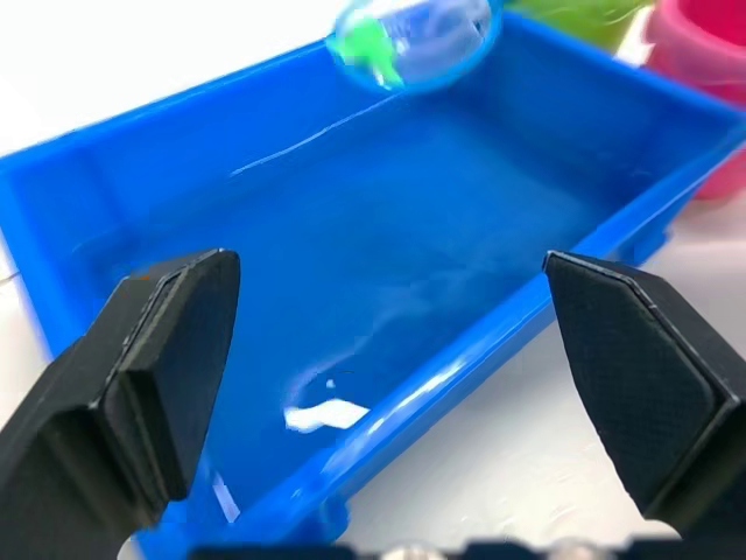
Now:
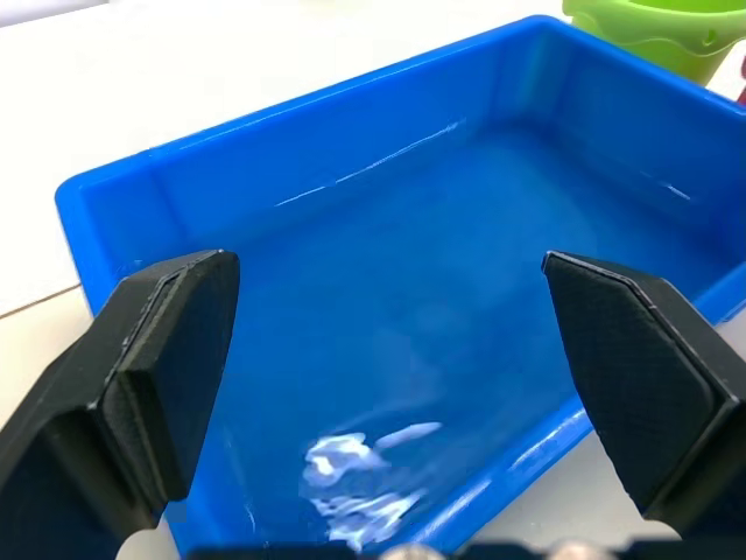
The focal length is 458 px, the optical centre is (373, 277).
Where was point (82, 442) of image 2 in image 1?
on the gripper
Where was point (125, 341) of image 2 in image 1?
on the gripper
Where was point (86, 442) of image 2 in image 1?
on the gripper
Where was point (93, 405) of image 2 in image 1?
on the gripper
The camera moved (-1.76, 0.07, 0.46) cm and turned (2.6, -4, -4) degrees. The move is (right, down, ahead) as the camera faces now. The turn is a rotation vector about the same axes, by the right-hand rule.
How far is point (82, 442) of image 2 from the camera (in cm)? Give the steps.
In image 1: it moves with the camera, so can't triangulate
Estimated depth ≈ 5.5 cm
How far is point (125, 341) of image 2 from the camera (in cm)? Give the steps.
In image 1: it moves with the camera, so can't triangulate
Estimated depth ≈ 6.0 cm
